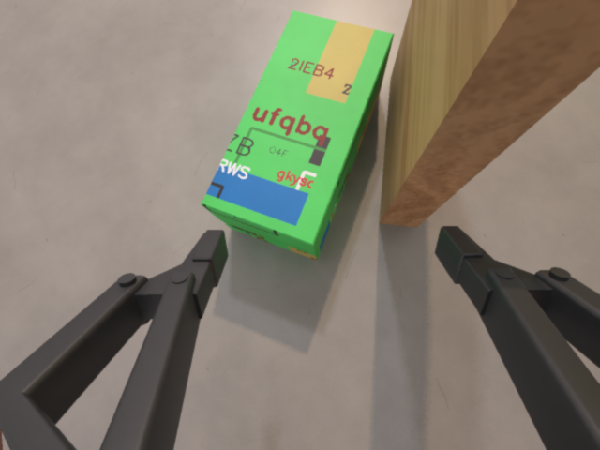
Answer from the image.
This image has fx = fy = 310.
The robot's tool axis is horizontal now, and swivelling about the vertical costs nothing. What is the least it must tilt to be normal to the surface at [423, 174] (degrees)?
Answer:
0
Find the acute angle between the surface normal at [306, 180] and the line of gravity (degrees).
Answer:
0
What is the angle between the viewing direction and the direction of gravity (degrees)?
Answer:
15
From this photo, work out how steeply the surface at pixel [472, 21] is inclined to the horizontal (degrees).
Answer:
90
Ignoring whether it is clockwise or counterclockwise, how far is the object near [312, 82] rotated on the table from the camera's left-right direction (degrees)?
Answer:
69
